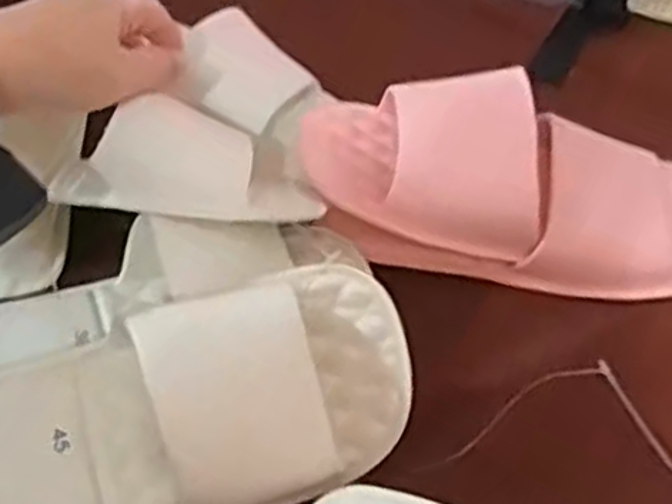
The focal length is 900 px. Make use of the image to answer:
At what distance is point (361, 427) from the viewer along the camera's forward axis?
1.316ft

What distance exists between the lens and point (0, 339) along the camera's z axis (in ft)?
1.43

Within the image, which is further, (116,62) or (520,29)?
(520,29)

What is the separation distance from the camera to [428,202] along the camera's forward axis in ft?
1.64

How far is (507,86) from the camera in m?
0.52

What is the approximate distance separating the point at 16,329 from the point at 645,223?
1.126 ft

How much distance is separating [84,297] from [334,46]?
30.1 cm

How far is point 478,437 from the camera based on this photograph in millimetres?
451

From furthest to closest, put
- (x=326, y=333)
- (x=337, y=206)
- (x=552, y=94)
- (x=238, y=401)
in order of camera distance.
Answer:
(x=552, y=94), (x=337, y=206), (x=326, y=333), (x=238, y=401)

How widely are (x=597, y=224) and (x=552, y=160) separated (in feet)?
0.14

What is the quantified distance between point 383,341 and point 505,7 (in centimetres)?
40.3

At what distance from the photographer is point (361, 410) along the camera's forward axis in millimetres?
402

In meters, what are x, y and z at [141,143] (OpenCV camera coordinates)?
(-0.097, -0.054, 0.444)

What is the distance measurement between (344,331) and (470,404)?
3.87 inches

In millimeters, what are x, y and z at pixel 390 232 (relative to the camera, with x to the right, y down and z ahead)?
(29, -11, 503)

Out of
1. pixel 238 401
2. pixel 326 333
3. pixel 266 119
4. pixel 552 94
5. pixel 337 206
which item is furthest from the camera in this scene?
pixel 552 94

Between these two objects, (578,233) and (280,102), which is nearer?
(578,233)

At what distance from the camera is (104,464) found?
38.3 centimetres

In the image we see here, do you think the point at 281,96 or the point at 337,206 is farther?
the point at 281,96

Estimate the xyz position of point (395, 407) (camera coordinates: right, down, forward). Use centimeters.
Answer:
(2.6, 6.9, 40.3)

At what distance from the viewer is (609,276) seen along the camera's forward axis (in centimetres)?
51.4

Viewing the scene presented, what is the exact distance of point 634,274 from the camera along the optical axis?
51.5 centimetres

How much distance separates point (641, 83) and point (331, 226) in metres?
0.31
